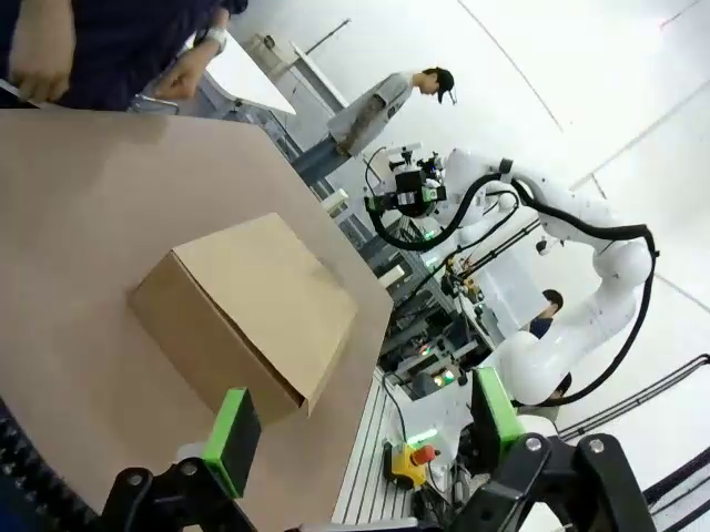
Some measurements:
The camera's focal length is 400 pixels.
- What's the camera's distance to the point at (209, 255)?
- about 0.37 meters
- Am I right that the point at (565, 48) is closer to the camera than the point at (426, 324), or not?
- no
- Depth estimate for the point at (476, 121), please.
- about 3.73 meters
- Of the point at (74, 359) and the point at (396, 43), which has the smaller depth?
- the point at (74, 359)
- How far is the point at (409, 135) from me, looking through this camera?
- about 3.92 meters
